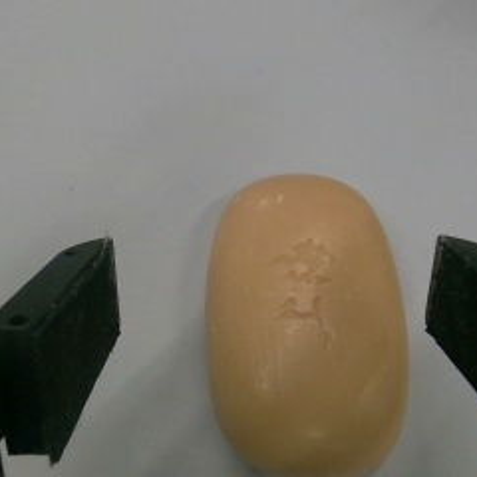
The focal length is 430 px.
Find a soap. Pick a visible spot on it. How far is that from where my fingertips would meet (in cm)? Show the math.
Where the fingertips would meet: at (265, 267), depth ≈ 11.4 cm
Soap: at (303, 303), depth ≈ 12.6 cm
Ahead = object depth - fingertip depth = 12.6 - 11.4 = 1.2 cm
Right of the fingertips ≈ 1.2 cm
Down from the fingertips ≈ 1.1 cm
Total distance = √(ahead² + right² + down²) = √(1.2² + 1.2² + 1.1²) = 2.0 cm
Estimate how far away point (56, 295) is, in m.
0.07
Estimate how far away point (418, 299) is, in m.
0.15
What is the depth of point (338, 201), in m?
0.14
